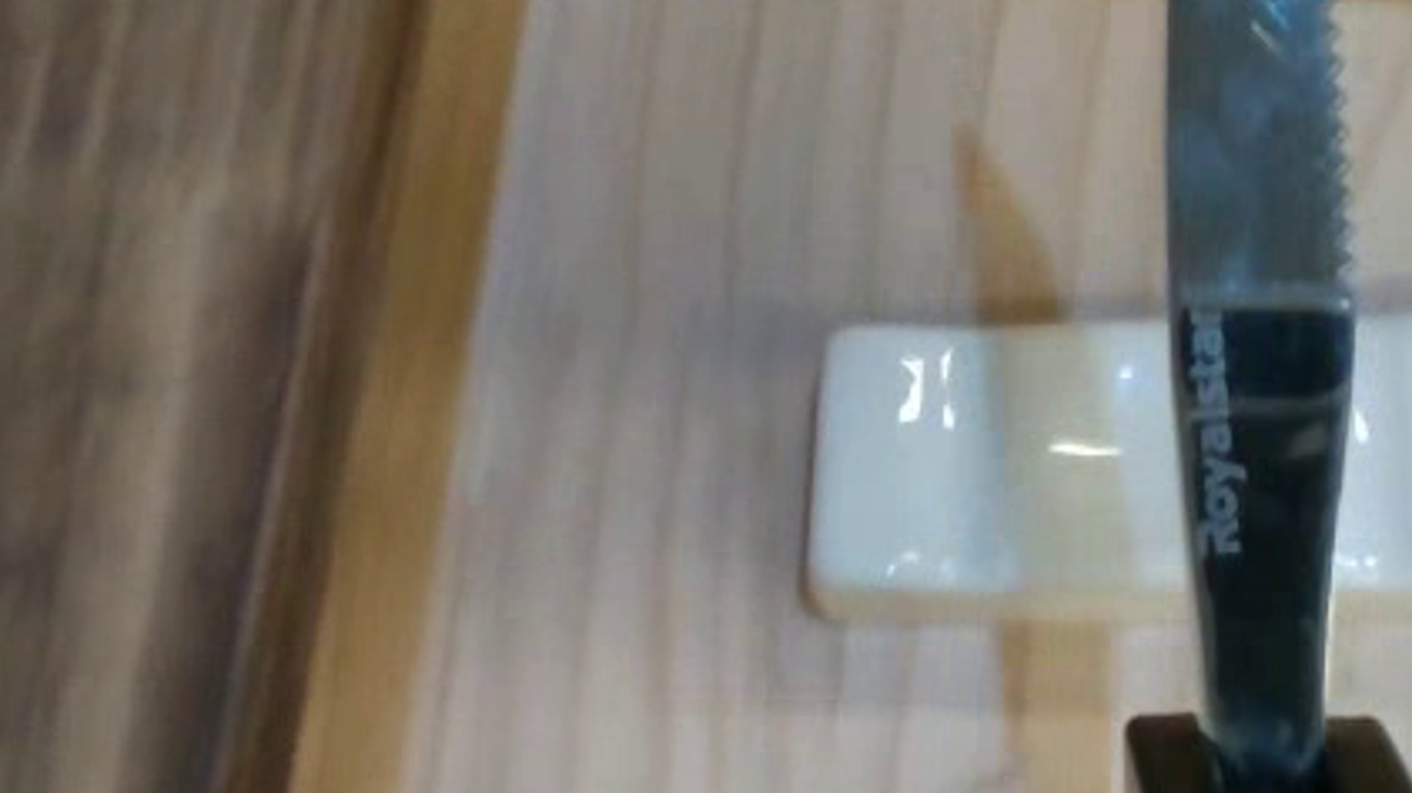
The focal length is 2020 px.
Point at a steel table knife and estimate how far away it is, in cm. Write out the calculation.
Pixel: (1256, 219)
Opposite edges: (1173, 285), (1346, 277)
Apparent size = sqrt((1346 - 1173)^2 + (285 - 277)^2) = 173 px
Real size ≈ 1.3 cm
Depth = focal length * real size / apparent size = 2020 * 1.3 / 173 = 15.2 cm
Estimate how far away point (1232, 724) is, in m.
0.172
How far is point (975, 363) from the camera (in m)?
0.304
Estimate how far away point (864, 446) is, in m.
0.301
